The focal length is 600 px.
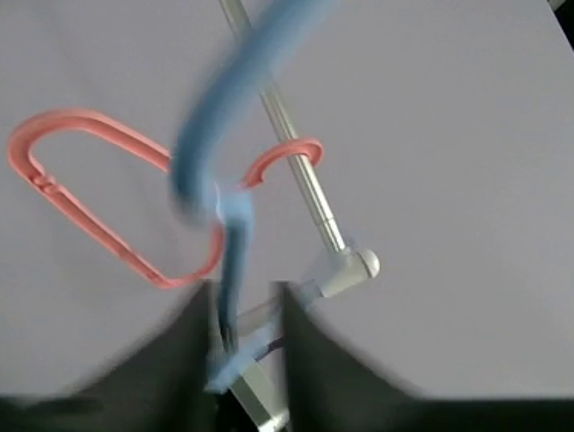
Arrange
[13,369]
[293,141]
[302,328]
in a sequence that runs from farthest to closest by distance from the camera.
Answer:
[13,369] > [293,141] > [302,328]

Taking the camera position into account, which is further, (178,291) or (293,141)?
(178,291)

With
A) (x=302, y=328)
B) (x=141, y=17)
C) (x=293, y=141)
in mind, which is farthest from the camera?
(x=141, y=17)

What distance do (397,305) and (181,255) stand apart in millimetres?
288

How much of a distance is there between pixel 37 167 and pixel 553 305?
0.644 m

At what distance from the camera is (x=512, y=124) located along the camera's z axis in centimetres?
79.5

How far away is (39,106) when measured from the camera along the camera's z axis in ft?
2.639

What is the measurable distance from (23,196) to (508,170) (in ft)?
2.117

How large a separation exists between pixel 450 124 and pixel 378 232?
170 millimetres

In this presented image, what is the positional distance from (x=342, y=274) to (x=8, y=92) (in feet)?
1.792

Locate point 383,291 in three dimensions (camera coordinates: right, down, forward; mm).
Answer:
(123, 97, 775)

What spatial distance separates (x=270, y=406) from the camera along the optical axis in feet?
0.926

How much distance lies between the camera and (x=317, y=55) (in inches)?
31.63

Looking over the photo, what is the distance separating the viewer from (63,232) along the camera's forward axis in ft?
2.577

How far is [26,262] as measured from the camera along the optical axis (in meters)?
0.780

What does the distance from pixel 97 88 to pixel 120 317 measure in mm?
315

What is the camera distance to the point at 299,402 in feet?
0.256

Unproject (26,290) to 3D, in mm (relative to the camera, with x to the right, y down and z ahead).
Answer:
(-348, 99, 776)

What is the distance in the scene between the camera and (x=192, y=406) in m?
0.079

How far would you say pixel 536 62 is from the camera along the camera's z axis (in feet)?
2.633

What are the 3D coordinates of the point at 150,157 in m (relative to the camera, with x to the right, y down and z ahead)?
(-0.104, -0.045, 0.452)

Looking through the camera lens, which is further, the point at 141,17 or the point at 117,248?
the point at 141,17
